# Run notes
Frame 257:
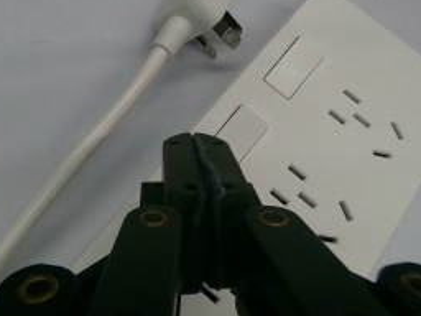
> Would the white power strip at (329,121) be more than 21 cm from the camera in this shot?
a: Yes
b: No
b: No
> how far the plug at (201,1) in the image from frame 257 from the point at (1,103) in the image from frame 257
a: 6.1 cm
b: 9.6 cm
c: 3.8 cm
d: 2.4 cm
b: 9.6 cm
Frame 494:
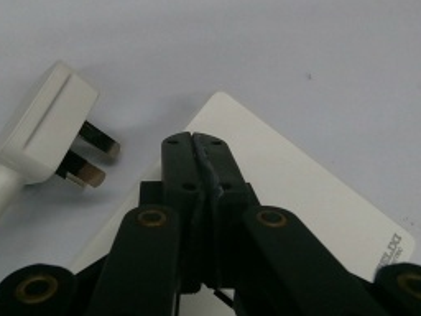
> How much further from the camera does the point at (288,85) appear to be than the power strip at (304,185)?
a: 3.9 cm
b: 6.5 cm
a: 3.9 cm
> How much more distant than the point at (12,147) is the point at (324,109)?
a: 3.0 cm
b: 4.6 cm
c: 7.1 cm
c: 7.1 cm
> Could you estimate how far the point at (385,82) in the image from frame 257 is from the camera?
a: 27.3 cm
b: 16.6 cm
b: 16.6 cm
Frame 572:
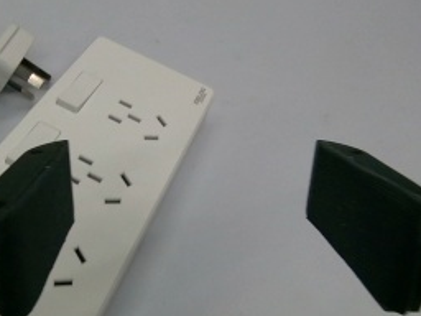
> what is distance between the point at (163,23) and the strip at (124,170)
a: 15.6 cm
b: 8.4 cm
a: 15.6 cm
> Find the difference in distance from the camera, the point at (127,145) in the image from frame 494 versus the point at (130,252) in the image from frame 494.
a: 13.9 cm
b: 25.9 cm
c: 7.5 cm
c: 7.5 cm
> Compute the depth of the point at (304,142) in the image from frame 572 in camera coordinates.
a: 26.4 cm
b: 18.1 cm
a: 26.4 cm
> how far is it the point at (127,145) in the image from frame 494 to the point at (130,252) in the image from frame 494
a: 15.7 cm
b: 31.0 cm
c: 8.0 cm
c: 8.0 cm
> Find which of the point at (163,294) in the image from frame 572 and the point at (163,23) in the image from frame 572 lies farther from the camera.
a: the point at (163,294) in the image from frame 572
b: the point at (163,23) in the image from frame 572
b: the point at (163,23) in the image from frame 572
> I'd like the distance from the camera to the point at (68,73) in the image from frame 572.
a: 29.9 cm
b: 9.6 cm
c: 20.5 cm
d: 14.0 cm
c: 20.5 cm
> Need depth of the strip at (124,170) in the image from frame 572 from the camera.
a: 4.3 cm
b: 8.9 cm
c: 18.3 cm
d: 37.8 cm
c: 18.3 cm
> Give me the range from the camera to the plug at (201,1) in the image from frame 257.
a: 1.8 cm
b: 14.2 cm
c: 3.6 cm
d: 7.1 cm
b: 14.2 cm
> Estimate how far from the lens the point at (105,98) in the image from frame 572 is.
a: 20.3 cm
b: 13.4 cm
a: 20.3 cm
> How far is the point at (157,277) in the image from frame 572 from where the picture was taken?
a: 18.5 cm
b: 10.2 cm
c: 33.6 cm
a: 18.5 cm
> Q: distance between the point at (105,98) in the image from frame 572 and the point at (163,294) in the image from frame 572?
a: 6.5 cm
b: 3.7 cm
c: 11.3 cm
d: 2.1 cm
c: 11.3 cm
